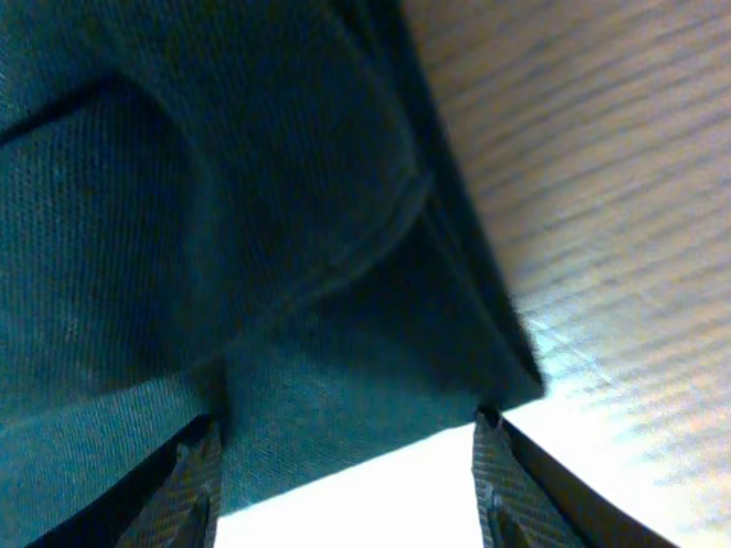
Query: For pixel (51, 483) and pixel (134, 41), which is farther from the camera?
A: pixel (51, 483)
B: pixel (134, 41)
Result: A: pixel (51, 483)
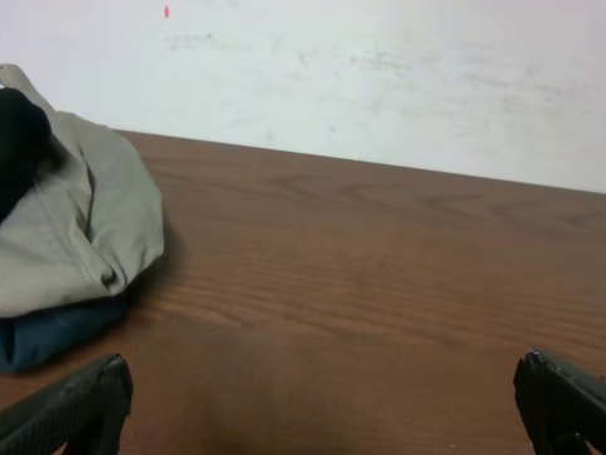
Query: For pixel (437, 348) and pixel (572, 207), which is farther from the camera?
A: pixel (572, 207)
B: pixel (437, 348)
Result: A: pixel (572, 207)
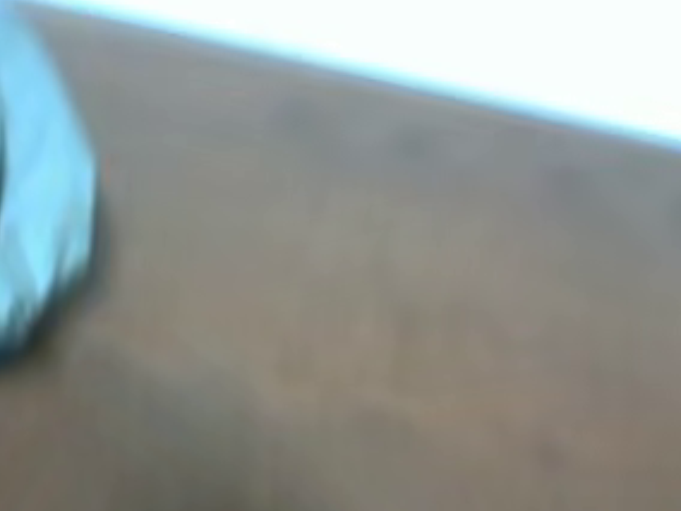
Query: For pixel (137, 411) and pixel (97, 97), which is farther from the camera?
A: pixel (97, 97)
B: pixel (137, 411)
Result: A: pixel (97, 97)
